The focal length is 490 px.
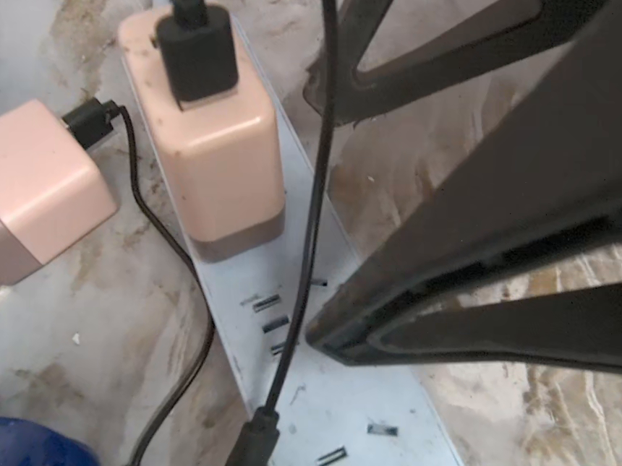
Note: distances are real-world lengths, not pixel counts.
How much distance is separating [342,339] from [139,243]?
0.10m

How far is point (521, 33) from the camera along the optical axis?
0.13 meters

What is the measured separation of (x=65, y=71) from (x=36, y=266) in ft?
0.29

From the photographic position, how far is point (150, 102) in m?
0.10

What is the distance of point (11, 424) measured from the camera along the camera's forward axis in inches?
4.62

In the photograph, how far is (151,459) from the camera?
13.7 cm

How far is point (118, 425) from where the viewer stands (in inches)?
5.58

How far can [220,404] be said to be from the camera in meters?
0.14

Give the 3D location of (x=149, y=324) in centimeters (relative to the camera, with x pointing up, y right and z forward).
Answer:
(-2.9, -5.3, 15.8)

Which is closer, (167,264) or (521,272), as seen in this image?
(521,272)

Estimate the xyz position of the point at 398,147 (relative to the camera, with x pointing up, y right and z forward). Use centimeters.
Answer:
(2.9, 3.4, 19.1)

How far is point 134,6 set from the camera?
23.2cm

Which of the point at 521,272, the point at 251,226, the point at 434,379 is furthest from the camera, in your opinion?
the point at 434,379

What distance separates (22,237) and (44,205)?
0.037 feet

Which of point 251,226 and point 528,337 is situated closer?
point 528,337

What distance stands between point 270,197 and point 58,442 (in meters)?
0.08

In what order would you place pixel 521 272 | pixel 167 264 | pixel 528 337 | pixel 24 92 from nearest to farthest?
pixel 521 272, pixel 528 337, pixel 167 264, pixel 24 92

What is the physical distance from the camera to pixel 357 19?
5.01 inches

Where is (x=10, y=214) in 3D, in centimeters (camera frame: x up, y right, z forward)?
(0.4, -8.9, 14.8)

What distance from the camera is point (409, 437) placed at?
0.11m

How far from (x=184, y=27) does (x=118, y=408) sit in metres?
0.11

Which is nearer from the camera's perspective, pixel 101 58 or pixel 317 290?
pixel 317 290

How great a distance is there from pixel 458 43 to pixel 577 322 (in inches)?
3.12
